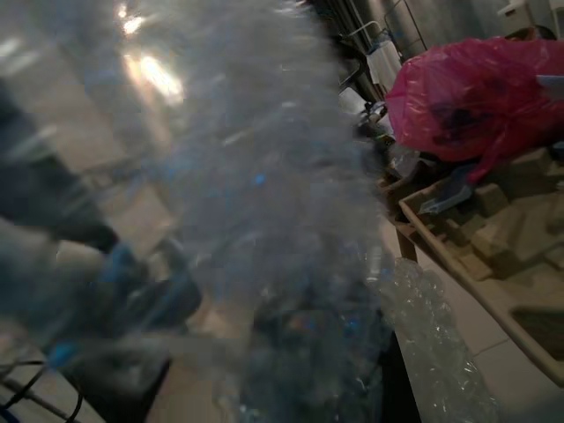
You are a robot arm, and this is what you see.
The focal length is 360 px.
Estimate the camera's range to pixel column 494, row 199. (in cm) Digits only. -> 41.0
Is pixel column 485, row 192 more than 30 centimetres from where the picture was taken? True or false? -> true
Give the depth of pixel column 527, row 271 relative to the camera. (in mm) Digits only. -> 309
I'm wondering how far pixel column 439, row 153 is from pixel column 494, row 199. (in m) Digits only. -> 0.083
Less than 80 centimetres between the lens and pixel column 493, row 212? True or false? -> true
